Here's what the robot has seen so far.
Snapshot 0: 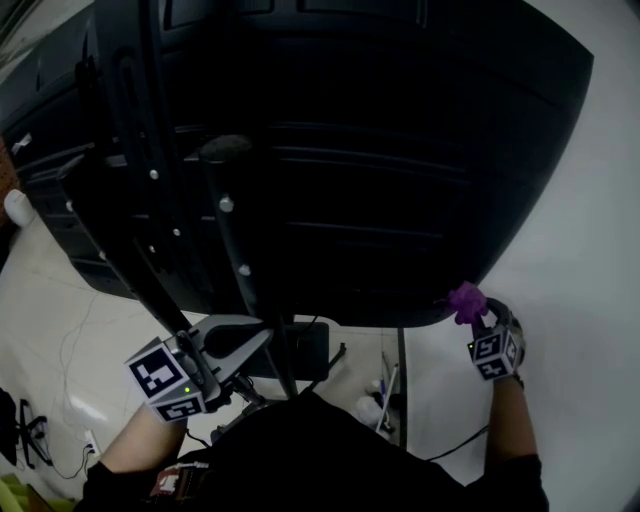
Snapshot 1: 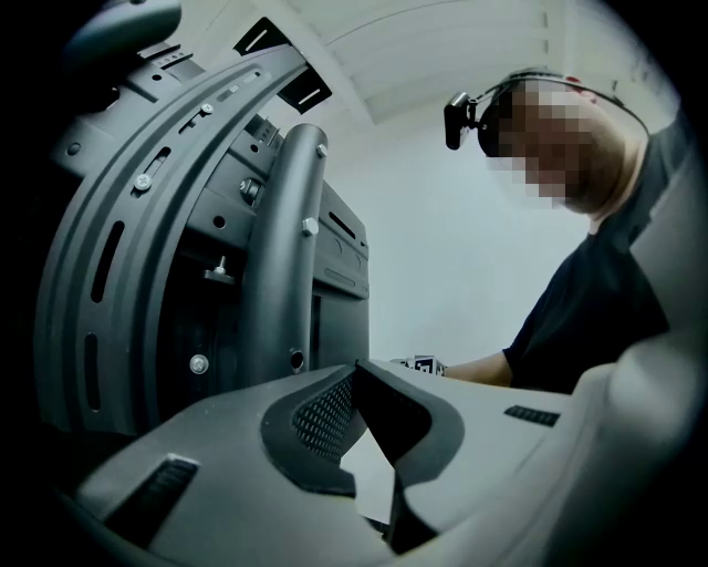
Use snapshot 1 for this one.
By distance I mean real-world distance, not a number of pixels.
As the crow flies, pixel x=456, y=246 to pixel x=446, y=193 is twelve inches.
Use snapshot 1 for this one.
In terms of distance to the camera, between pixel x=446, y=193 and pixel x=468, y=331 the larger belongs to pixel x=446, y=193.
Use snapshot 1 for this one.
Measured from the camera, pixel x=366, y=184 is forty inches away.
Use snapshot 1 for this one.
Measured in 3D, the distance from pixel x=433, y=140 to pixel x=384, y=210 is twenty-four inches.
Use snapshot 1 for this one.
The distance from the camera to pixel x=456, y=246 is twenty-eight inches.
